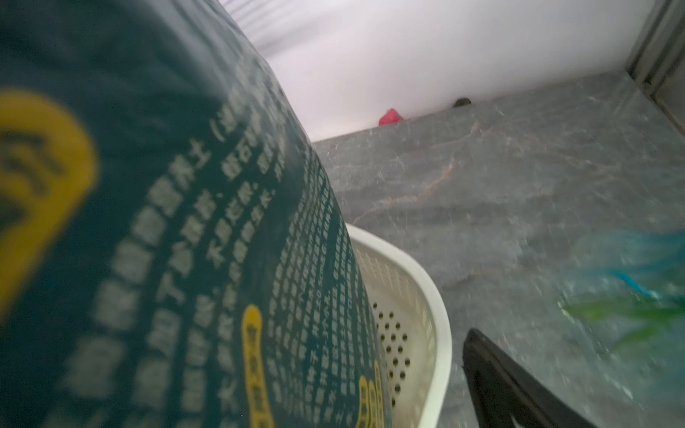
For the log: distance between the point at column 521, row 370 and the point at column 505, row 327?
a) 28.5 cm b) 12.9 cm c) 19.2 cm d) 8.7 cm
c
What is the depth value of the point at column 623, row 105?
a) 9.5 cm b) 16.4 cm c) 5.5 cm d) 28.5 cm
d
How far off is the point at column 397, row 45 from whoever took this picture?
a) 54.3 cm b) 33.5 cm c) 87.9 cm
b
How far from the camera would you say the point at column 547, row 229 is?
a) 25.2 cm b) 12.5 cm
a
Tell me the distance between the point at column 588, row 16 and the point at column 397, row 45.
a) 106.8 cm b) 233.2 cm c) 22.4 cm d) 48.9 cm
c
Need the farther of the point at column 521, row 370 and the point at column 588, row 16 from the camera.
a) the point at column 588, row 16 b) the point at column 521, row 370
a
